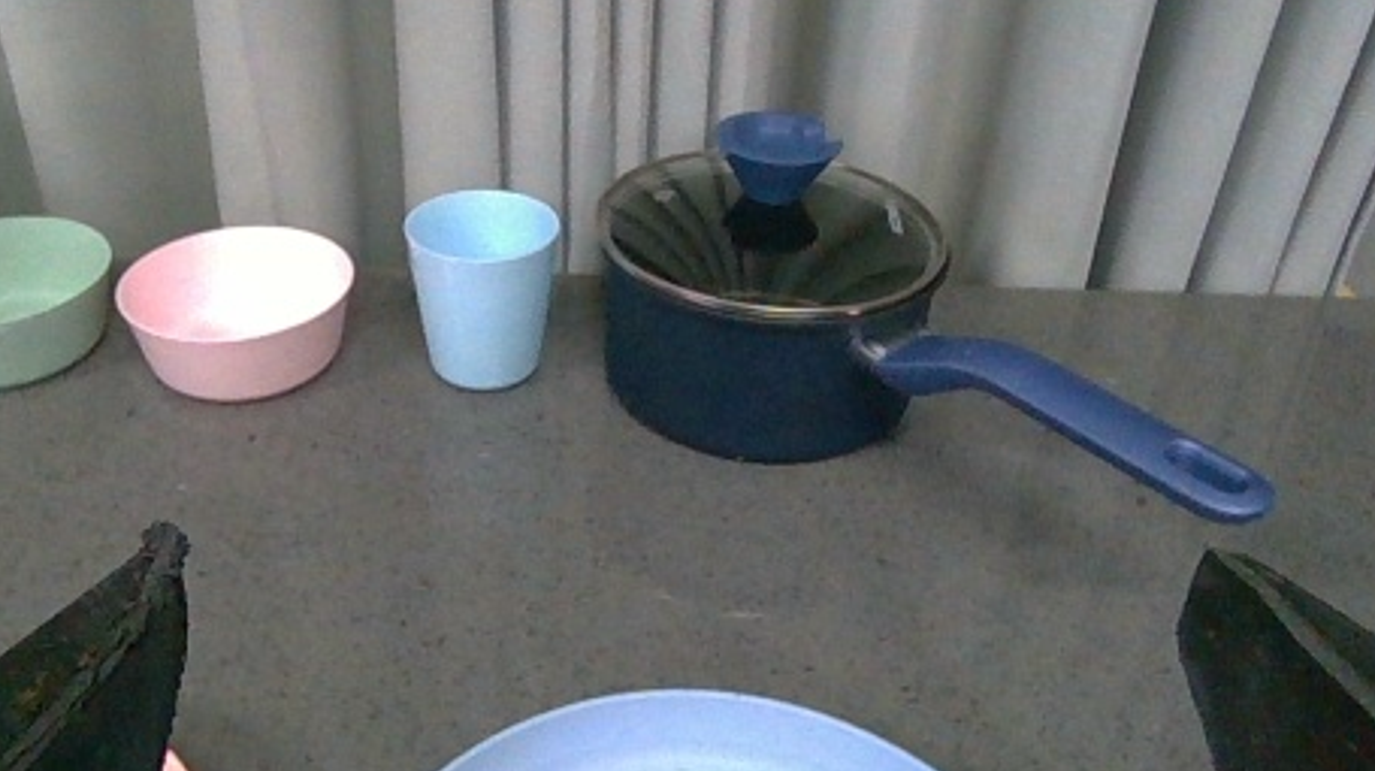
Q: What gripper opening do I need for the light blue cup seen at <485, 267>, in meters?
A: Approx. 0.064 meters.
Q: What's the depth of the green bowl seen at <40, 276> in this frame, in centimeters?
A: Approx. 66.9 centimeters.
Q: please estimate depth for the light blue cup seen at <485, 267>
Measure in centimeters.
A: Approx. 56.4 centimeters.
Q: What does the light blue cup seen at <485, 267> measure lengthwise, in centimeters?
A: Approx. 10.4 centimeters.
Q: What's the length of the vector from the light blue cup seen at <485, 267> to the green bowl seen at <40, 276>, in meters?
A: Approx. 0.277 meters.
